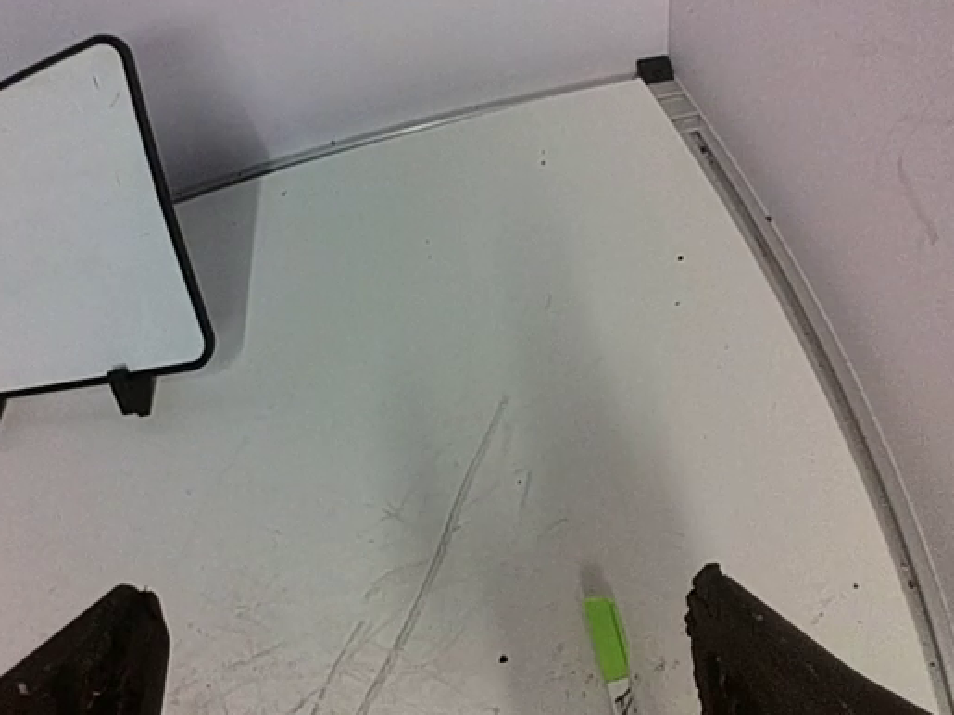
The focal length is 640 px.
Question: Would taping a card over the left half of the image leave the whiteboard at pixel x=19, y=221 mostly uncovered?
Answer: no

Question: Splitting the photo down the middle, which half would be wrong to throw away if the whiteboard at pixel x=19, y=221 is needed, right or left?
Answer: left

